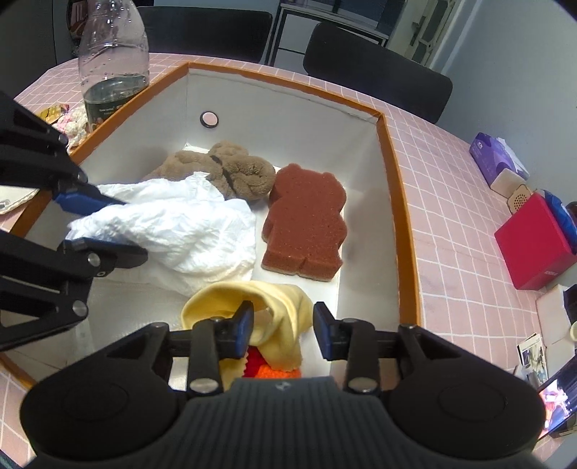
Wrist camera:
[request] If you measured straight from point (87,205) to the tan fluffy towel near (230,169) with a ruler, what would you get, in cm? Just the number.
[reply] 14.2
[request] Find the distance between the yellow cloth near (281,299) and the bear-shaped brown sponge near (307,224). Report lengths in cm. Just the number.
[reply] 11.7
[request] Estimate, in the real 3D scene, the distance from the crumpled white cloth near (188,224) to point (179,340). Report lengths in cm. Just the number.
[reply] 7.0
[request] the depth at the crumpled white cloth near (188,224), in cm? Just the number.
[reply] 13.8
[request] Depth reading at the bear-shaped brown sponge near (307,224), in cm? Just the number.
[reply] 24.1
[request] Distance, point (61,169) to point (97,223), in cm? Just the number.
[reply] 3.6
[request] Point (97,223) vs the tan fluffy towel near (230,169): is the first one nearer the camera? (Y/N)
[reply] Y
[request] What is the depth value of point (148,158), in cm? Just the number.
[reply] 22.8
